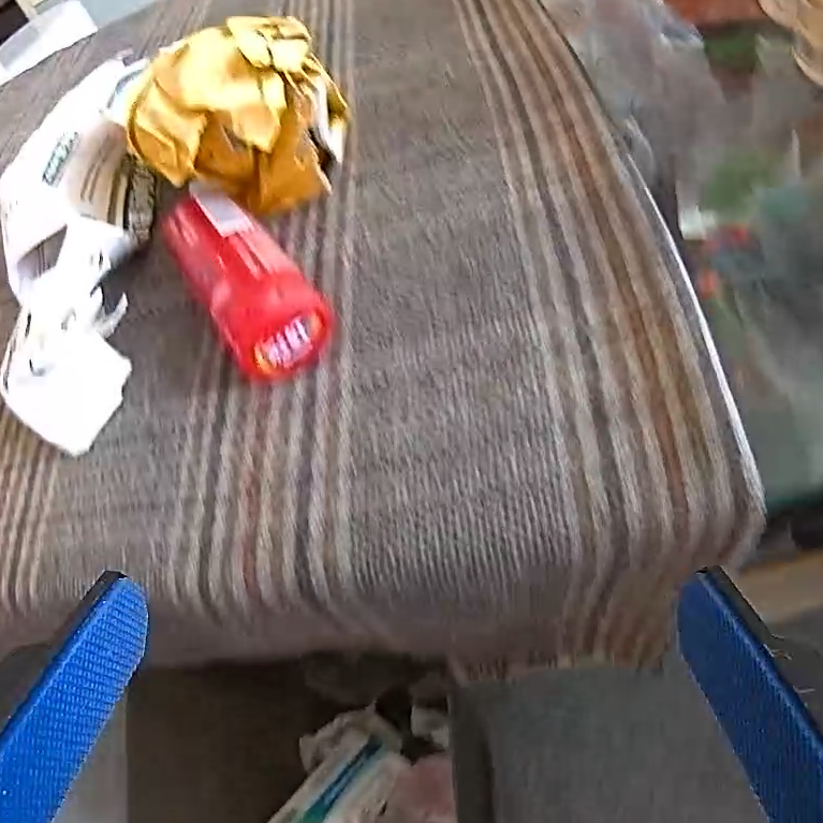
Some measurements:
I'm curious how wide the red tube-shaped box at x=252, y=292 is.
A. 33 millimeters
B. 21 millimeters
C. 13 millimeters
A. 33 millimeters
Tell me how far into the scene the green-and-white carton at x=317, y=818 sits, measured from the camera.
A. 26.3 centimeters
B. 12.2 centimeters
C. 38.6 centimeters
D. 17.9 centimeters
C. 38.6 centimeters
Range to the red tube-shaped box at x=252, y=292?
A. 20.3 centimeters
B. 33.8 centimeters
A. 20.3 centimeters
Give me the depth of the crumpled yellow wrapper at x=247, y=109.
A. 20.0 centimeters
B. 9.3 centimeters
A. 20.0 centimeters
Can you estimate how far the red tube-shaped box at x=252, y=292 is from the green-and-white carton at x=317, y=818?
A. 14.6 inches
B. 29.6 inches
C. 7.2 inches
A. 14.6 inches
